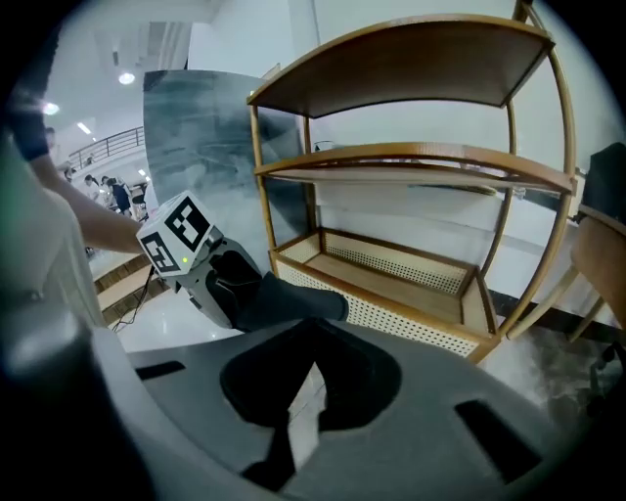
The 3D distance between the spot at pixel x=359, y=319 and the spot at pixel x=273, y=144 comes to 59.4 cm.
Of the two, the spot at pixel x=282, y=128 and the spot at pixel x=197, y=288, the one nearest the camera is the spot at pixel x=197, y=288.
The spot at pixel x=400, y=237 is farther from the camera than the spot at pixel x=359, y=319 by 14.8 cm.
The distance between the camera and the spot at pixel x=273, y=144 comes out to 43.7 cm.
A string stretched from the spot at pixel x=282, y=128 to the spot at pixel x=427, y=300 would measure 78.1 cm.
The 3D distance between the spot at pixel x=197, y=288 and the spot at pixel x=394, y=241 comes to 56.0 cm.
